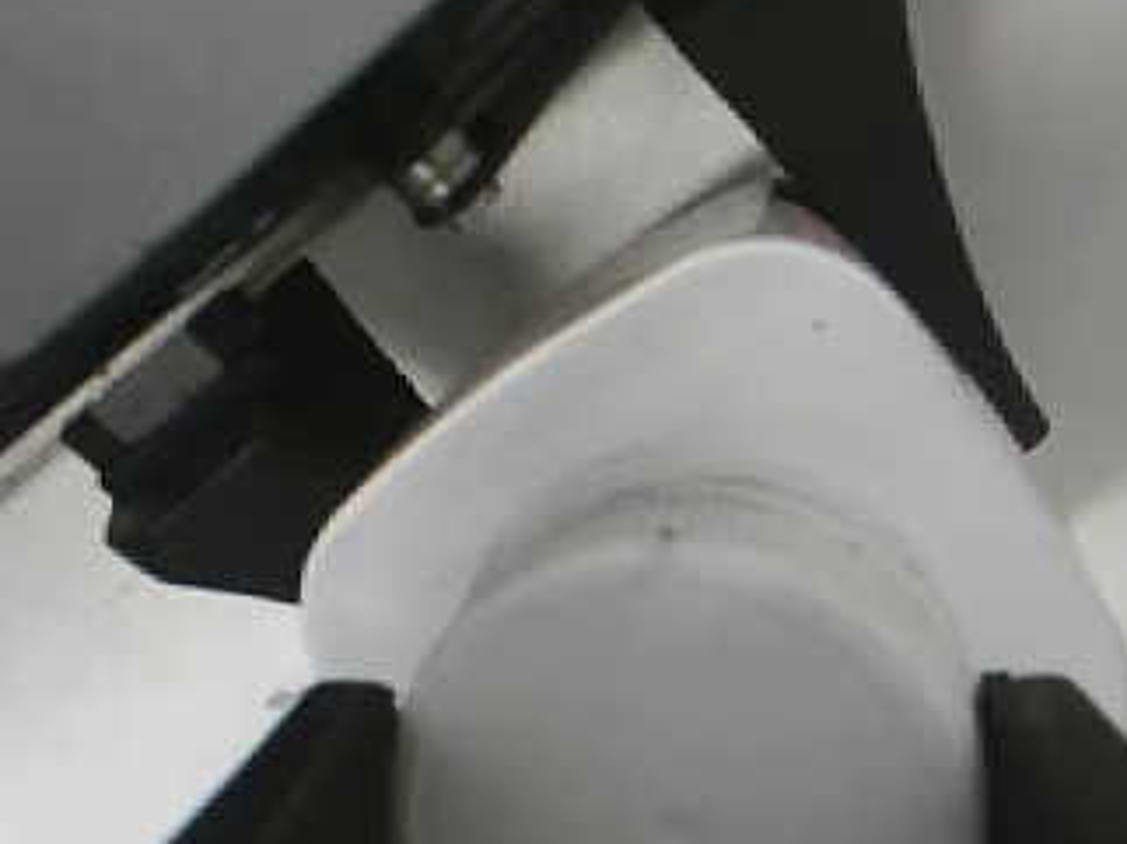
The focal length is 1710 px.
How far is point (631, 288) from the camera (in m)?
0.129
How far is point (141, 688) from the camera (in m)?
0.250
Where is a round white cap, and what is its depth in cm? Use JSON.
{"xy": [684, 810], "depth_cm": 10.6}
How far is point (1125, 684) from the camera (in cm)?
13.2
